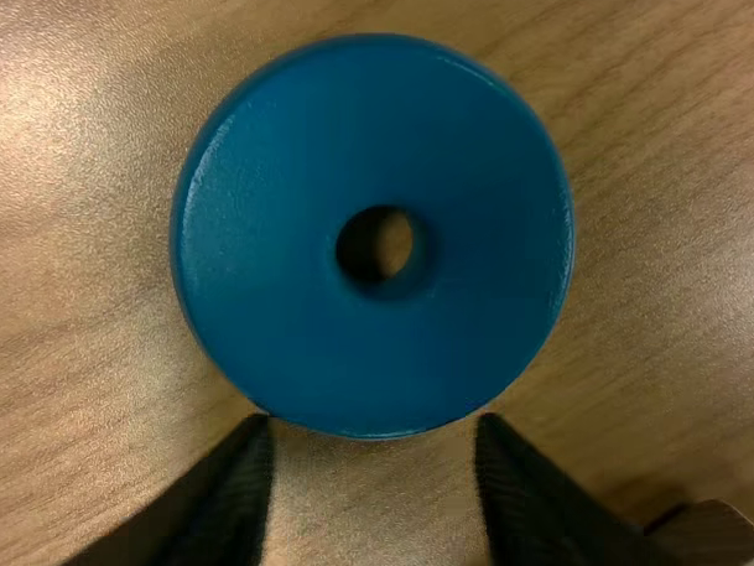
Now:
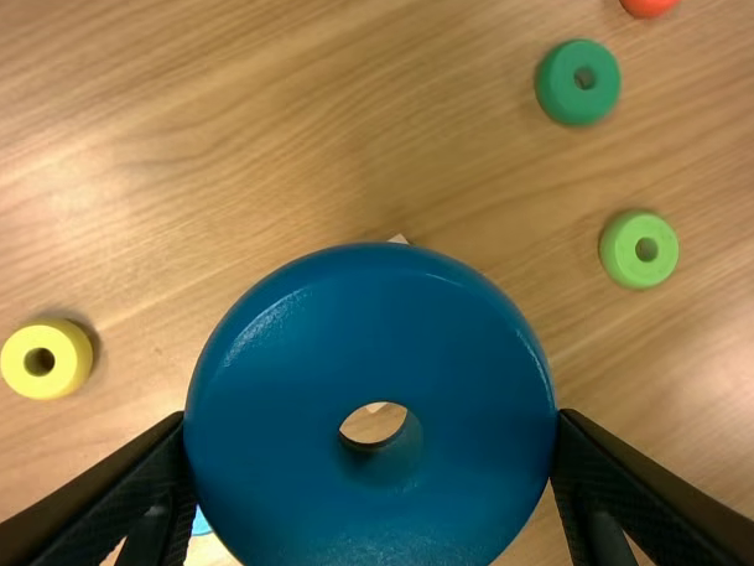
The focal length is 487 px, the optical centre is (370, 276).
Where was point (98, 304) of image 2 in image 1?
out of view
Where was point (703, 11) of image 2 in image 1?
out of view
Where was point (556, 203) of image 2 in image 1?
out of view
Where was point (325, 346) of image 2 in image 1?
moved
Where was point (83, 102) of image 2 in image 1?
out of view
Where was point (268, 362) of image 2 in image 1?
moved
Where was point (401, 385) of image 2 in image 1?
moved
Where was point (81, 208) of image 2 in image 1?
out of view
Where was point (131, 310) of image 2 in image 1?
out of view
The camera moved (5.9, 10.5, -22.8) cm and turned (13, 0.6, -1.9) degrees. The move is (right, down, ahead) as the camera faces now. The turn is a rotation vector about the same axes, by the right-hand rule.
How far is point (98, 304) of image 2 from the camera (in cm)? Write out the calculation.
Match in image 1: out of view, so can't triangulate
Depth by eye ≈ 30.5 cm
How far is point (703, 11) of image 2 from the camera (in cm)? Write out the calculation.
Match in image 1: out of view, so can't triangulate
Depth by eye ≈ 35.9 cm
